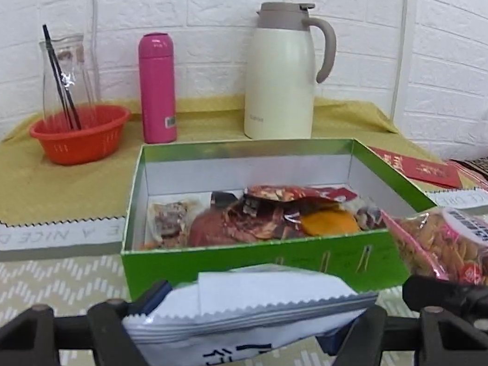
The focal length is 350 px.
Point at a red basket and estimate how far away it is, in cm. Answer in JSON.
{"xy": [80, 133], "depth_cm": 47.6}
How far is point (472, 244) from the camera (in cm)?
14.2
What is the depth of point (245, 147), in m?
0.424
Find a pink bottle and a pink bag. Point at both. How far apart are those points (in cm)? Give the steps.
Pink bottle: pixel (157, 89), depth ≈ 56.8 cm
Pink bag: pixel (461, 247), depth ≈ 14.5 cm
Difference across the image ≈ 33.8 cm
Depth difference = 56.8 - 14.5 = 42.3 cm
Total distance = √(difference across the image² + depth difference²) = √(33.8² + 42.3²) = 54.1 cm
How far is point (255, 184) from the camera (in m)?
0.450
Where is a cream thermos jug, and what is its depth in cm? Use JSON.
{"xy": [282, 75], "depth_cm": 57.3}
